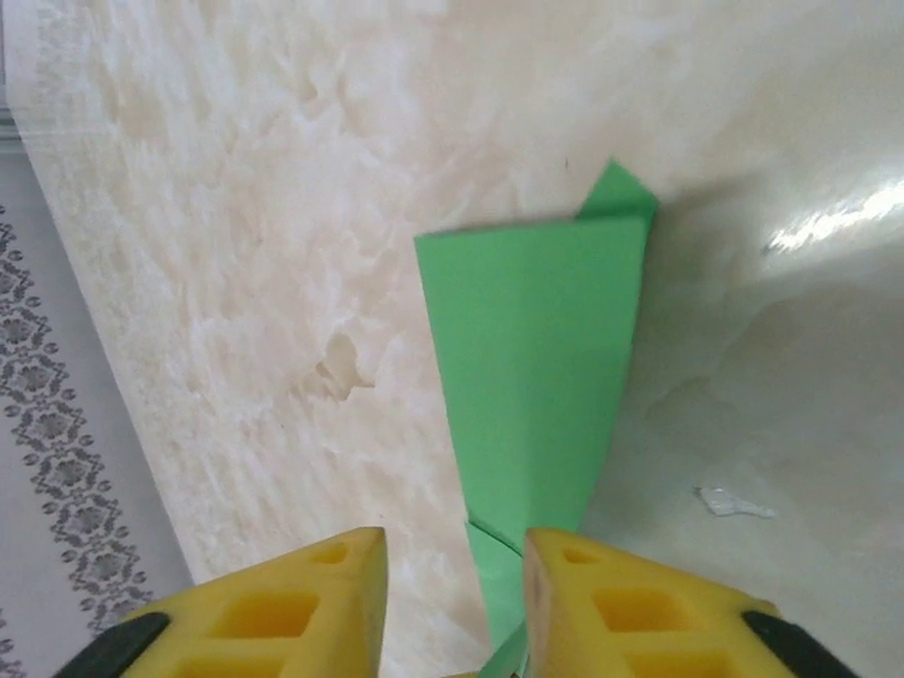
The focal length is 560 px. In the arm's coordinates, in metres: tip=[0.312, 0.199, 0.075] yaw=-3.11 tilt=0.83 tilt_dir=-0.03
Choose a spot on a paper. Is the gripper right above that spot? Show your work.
Paper: pixel (531, 304)
Going straight down, the gripper lands at: (655, 415)
Offset right in the image ≈ -0.037 m
Offset up in the image ≈ 0.020 m
Image right, in the arm's axes = (cos(yaw), sin(yaw)) = (cos(-3.11), sin(-3.11)) = (-1.000, -0.032)
Image up, in the arm's axes = (-sin(yaw), cos(yaw)) = (0.032, -1.000)
Move = offset right × image right + offset up × image up = -0.037 × (-1.000, -0.032) + 0.020 × (0.032, -1.000) = (0.038, -0.019) m
Goal = tip + move = (0.312, 0.199) + (0.038, -0.019) = (0.350, 0.180) m
Distance to move = √(0.038² + (-0.019)²) = 0.042 m
Lined up (within 0.02 m)? 0.042 ≥ 0.02, so no
